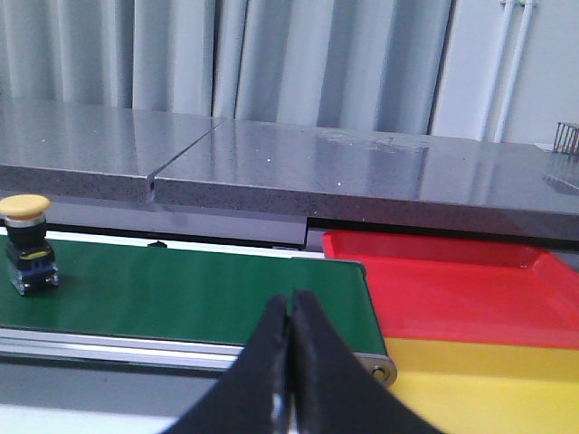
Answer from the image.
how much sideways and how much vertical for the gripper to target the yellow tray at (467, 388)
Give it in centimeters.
15.9 centimeters to the right, 22.0 centimeters down.
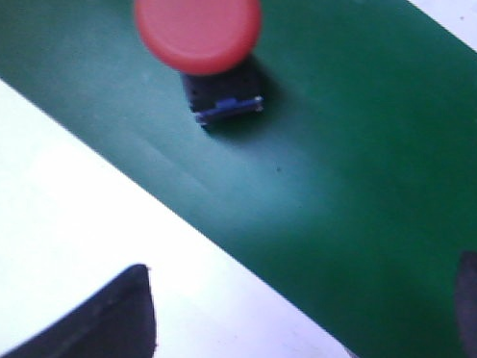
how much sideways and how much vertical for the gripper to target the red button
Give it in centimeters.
3.2 centimeters to the left, 6.6 centimeters up.
